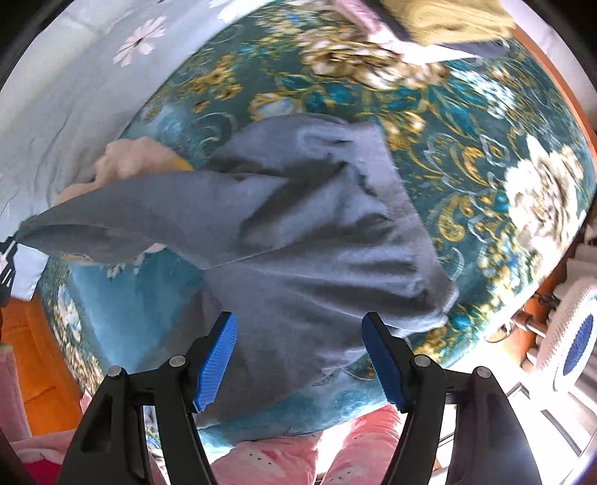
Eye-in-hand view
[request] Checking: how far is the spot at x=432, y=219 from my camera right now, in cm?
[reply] 25.2 cm
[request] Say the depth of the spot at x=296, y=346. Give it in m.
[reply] 0.295 m
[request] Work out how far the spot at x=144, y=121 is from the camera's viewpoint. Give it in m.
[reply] 0.318 m
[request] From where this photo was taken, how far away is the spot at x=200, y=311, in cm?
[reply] 31.3 cm
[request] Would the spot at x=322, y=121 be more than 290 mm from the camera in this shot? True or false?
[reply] false
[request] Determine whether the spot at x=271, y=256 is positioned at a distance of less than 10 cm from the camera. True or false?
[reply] false
